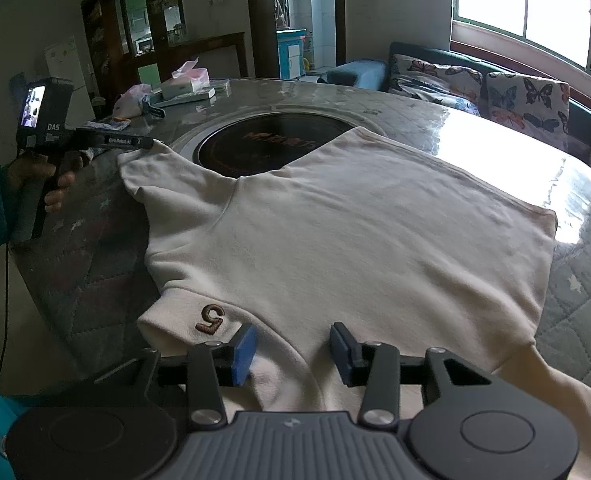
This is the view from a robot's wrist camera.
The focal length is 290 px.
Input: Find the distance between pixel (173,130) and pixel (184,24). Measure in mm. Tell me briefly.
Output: approx 2586 mm
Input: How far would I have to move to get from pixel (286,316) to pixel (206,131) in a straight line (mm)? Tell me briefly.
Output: Approximately 366 mm.
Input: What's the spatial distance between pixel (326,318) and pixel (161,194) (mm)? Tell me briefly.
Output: About 196 mm.
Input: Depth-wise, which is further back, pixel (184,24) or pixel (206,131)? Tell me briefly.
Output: Pixel (184,24) is the farther one.
